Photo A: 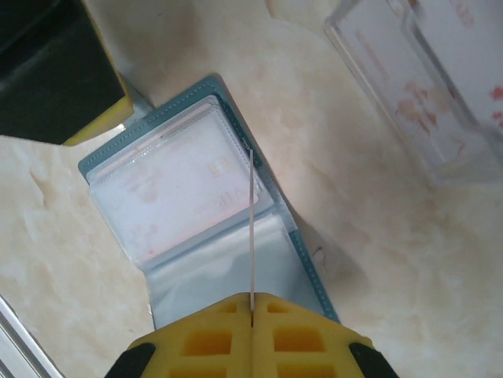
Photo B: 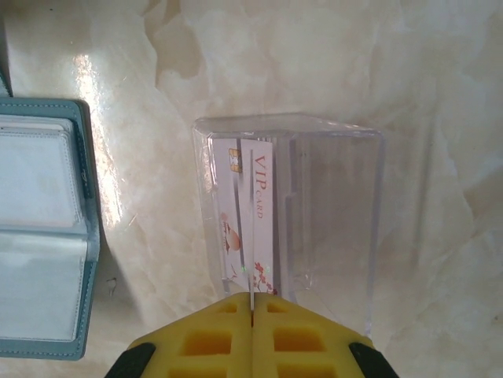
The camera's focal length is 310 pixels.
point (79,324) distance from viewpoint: 18 cm.
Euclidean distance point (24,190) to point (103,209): 4 cm.
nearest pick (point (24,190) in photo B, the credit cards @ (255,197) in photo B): The credit cards @ (255,197) in photo B.
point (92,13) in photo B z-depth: 16 cm.
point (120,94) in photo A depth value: 12 cm.
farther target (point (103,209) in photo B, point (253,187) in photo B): Point (103,209) in photo B.
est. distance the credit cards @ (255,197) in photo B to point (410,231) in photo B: 11 cm.
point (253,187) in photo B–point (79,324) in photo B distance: 14 cm.
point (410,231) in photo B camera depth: 19 cm.
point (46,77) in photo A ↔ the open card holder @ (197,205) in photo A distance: 9 cm.
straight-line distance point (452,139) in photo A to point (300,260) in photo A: 10 cm.
